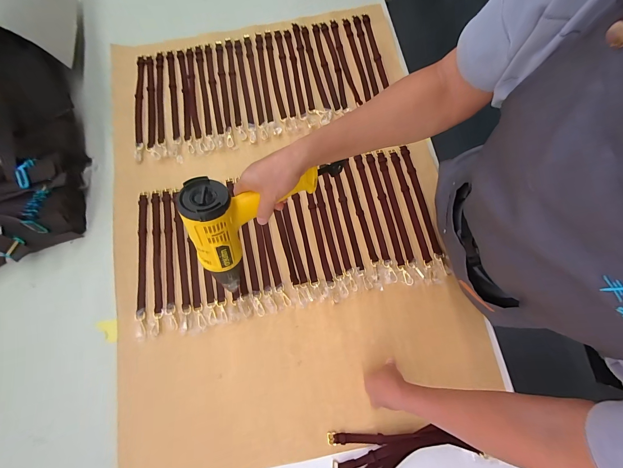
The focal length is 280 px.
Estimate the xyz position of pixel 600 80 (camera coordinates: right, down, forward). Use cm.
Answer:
(18.2, -9.6, 17.3)

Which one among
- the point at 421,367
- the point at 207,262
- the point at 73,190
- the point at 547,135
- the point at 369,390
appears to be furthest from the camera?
the point at 73,190

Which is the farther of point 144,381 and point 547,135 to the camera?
point 144,381

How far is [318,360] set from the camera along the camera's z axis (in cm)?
58.3

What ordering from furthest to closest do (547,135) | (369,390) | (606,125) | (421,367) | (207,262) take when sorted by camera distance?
(421,367) > (369,390) > (207,262) > (547,135) > (606,125)

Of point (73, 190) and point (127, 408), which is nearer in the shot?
point (127, 408)

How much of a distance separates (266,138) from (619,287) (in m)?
0.673

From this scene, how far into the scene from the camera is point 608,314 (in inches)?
8.11

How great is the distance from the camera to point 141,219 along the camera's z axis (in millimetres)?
644

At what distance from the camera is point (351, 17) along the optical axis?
773mm

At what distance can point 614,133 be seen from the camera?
0.167 metres

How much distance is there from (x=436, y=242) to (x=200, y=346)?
1.870 feet

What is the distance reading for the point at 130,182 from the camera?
66.2 centimetres

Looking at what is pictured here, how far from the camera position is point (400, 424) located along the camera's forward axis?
540mm

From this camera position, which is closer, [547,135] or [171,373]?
[547,135]

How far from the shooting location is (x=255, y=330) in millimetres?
602

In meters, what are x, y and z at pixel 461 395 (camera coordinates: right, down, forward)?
(0.205, 0.220, 0.377)

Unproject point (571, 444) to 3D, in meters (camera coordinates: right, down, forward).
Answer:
(0.243, 0.197, 0.258)

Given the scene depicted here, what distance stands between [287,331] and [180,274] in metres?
0.275

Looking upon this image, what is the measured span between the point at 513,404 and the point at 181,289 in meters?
0.606

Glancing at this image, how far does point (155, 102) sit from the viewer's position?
73.5 centimetres

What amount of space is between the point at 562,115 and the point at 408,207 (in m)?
0.459
